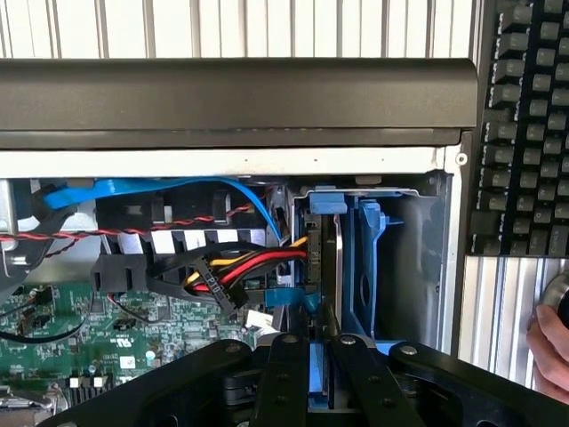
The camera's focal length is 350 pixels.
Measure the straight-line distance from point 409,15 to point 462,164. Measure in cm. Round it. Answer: 22 cm.
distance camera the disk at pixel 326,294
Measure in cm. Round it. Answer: 17 cm.
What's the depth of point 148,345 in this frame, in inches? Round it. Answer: 12 in.
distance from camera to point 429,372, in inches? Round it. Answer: 4 in.
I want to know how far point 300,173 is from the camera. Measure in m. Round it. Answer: 0.15 m.
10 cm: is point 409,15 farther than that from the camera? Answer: Yes.
